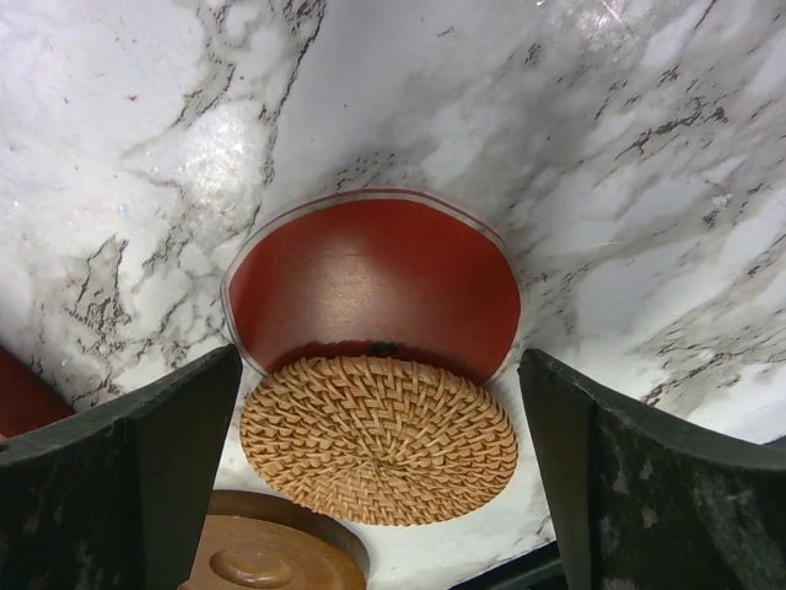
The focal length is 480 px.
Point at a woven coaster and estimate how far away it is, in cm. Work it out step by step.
Location: (372, 441)
Endpoints: (241, 430), (517, 452)
Size in the image = sqrt((517 - 241)**2 + (452 - 430)**2) = 277 px
Real size ~ 9.7 cm
Depth = focal length * real size / size in the image = 480 * 9.7 / 277 = 16.8 cm
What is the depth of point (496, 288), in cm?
13.5
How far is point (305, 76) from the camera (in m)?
0.106
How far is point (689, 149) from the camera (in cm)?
11.0
